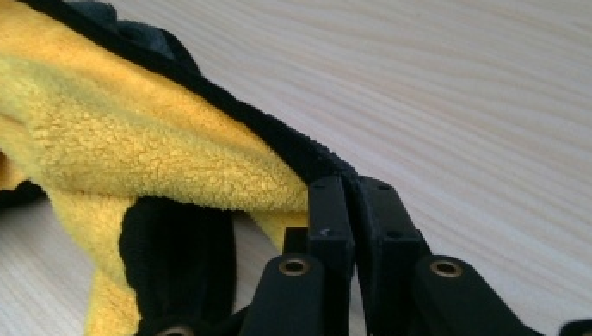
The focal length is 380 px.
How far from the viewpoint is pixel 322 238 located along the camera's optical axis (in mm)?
74

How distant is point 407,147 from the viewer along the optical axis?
0.174 metres

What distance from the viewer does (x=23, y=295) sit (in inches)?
5.90

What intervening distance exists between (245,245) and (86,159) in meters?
0.062

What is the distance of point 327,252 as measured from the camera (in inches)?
2.89

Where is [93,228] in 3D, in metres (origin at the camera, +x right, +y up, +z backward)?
(-0.066, -0.020, -0.124)

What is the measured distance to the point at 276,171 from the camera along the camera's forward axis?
12.5cm

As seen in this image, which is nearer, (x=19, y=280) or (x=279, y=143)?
(x=279, y=143)

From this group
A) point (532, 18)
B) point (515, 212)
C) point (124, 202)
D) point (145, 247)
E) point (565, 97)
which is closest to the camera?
point (145, 247)

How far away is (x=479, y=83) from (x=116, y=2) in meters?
0.239

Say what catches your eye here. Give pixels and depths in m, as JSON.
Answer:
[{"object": "cloth", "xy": [119, 135], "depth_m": 0.124}]

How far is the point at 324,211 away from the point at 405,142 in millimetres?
104

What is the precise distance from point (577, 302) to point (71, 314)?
18.8 cm

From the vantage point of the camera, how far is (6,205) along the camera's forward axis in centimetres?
17.3

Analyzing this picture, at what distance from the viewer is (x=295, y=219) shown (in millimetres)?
136

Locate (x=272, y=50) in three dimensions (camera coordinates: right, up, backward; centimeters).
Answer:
(-1.3, 6.8, -22.0)

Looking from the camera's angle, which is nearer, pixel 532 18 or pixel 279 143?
pixel 279 143

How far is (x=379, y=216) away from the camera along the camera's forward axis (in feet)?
0.266
